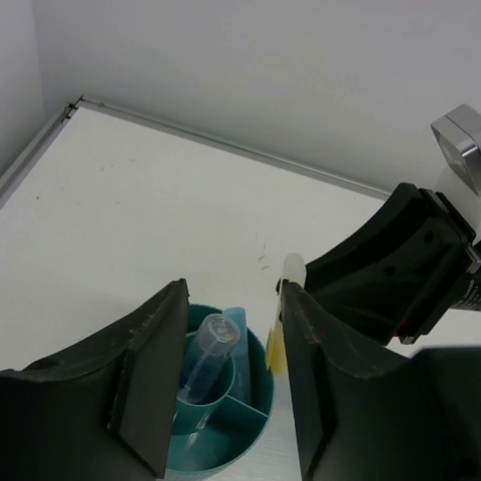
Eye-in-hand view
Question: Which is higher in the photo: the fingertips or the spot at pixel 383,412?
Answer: The fingertips.

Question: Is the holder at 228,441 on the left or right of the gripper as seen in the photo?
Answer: Left.

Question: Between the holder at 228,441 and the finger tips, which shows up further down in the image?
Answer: The holder at 228,441.

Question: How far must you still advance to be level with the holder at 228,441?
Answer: ~14 mm.

